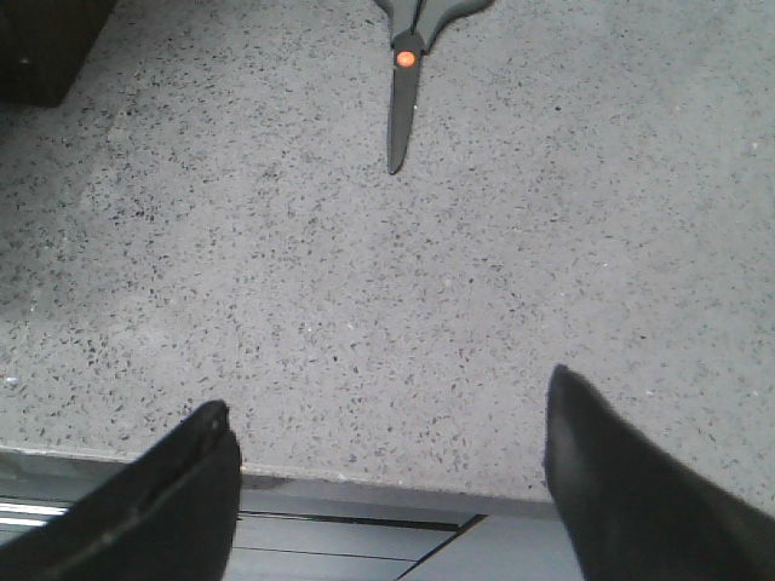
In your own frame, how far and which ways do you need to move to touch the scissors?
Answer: right 16 mm, up 88 mm, forward 294 mm
